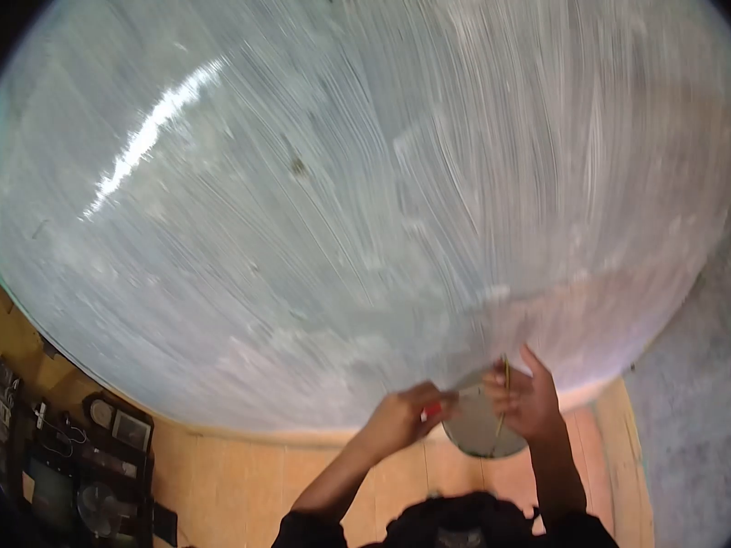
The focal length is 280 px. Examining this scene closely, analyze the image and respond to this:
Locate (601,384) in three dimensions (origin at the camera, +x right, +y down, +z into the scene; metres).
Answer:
(1.058, 0.494, 0.860)

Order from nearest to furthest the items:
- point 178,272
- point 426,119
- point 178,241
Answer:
point 426,119
point 178,241
point 178,272

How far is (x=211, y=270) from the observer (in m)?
0.417

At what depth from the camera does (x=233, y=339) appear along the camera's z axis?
578 millimetres

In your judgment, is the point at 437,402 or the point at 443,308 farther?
the point at 443,308

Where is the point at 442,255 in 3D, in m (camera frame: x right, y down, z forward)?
(0.110, -0.027, 0.394)

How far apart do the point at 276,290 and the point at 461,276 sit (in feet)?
0.991

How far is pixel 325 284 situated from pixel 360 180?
18.8cm

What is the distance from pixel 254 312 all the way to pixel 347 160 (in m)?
0.340

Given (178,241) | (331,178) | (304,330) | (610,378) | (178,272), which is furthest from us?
(610,378)

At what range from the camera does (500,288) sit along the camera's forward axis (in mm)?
446

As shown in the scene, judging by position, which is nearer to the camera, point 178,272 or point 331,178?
point 331,178

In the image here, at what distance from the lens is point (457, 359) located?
2.046 ft

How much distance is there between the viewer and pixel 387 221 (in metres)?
0.356

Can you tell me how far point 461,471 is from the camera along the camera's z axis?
1218mm

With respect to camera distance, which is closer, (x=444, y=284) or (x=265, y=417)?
(x=444, y=284)

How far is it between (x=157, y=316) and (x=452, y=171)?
2.225 feet

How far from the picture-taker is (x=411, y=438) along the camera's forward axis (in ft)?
1.008

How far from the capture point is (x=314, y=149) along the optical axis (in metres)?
0.285

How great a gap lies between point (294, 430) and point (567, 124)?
55.73 inches

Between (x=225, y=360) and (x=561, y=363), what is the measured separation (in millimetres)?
980

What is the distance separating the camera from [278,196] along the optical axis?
328mm

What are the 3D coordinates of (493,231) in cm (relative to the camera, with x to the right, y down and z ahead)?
(17.6, -6.0, 36.0)
